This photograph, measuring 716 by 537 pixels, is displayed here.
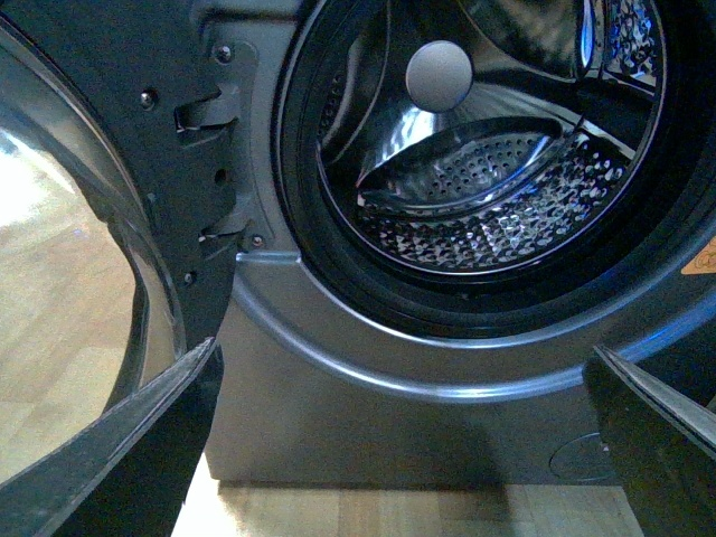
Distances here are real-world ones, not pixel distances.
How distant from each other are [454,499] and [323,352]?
1.028ft

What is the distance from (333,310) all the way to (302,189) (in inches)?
4.85

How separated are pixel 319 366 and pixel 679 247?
0.351m

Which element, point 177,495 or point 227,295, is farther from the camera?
point 227,295

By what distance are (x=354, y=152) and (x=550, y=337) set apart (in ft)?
1.573

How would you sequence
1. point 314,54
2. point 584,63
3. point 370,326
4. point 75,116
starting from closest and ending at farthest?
point 75,116 → point 314,54 → point 370,326 → point 584,63

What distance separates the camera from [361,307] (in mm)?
437

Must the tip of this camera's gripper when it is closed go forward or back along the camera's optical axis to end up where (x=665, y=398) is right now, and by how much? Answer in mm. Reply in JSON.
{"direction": "back", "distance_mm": 24}

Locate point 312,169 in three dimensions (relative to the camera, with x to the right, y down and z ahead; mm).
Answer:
(-35, -84, 353)

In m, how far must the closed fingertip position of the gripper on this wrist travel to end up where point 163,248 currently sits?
0.216

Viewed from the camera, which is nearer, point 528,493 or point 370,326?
point 370,326

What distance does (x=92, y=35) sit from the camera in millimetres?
201

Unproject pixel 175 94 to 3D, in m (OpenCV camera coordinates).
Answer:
(-0.104, -0.103, 0.252)

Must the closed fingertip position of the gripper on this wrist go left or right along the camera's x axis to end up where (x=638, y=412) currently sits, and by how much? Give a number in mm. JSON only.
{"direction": "right", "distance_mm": 42}

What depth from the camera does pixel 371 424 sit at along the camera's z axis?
20.27 inches

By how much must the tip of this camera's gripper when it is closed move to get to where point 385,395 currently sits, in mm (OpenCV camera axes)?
(20, 112, 385)

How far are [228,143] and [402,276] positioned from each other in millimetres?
237

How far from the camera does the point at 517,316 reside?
454 mm

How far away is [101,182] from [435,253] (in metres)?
0.585

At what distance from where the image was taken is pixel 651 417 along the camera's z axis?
7.8cm

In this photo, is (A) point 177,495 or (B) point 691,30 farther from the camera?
(B) point 691,30

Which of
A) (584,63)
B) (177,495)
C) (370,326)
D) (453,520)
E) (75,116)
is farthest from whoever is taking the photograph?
(584,63)

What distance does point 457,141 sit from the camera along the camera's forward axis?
2.588 ft

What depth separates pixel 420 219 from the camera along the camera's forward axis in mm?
803

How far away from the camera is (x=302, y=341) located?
1.445 ft

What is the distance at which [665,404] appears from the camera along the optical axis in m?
0.076

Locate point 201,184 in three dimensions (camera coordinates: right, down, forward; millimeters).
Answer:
(-102, -60, 292)
